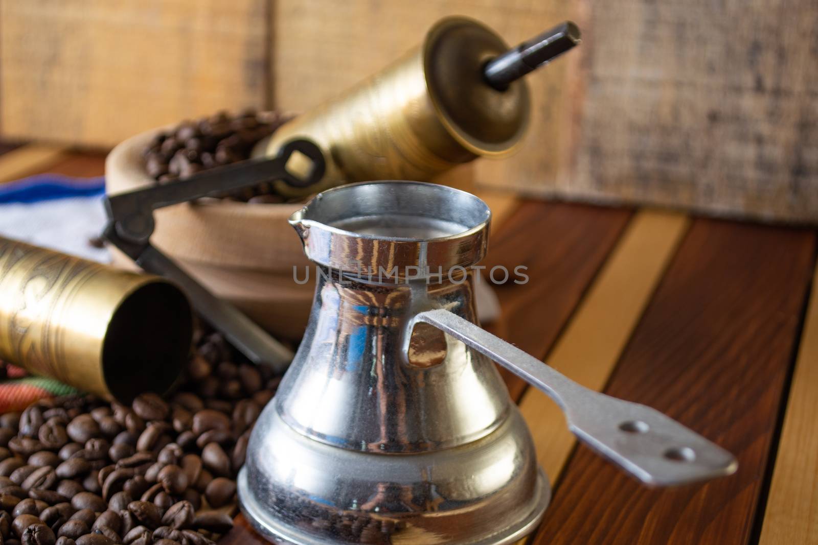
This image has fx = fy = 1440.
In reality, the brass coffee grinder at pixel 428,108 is 5.1 cm wide.
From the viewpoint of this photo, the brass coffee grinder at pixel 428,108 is 58.8 cm away.
